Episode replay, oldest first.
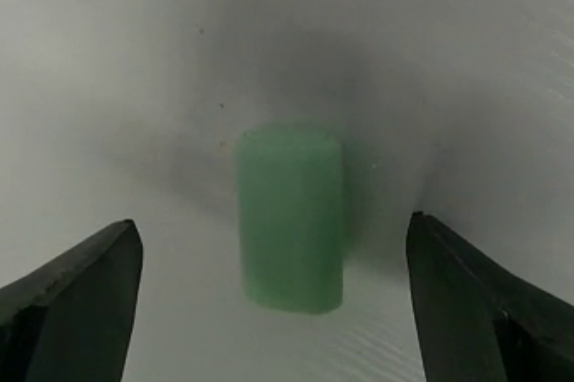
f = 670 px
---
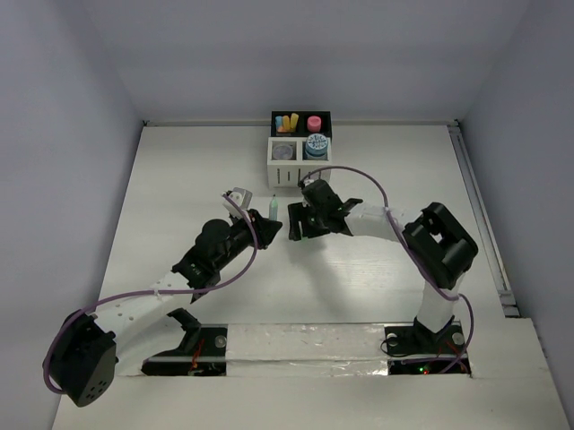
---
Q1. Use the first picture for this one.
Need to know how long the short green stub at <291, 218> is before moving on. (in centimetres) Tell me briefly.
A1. At its longest, the short green stub at <291, 218> measures roughly 4.1 centimeters.

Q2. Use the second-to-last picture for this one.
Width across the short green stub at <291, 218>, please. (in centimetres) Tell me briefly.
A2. Width-wise, the short green stub at <291, 218> comes in at 2.3 centimeters.

